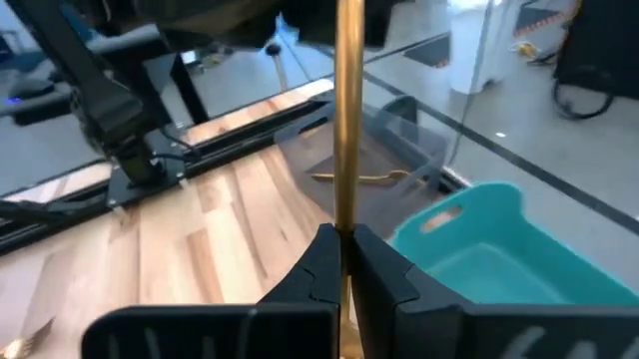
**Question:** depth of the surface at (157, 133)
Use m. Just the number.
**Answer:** 0.585

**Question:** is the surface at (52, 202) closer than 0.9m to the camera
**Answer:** yes

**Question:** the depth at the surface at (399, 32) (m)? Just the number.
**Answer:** 3.305

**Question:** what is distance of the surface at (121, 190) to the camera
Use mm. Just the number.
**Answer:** 515

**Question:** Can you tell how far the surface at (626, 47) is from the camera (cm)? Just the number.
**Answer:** 169.4

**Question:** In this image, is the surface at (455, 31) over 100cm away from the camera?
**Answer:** yes

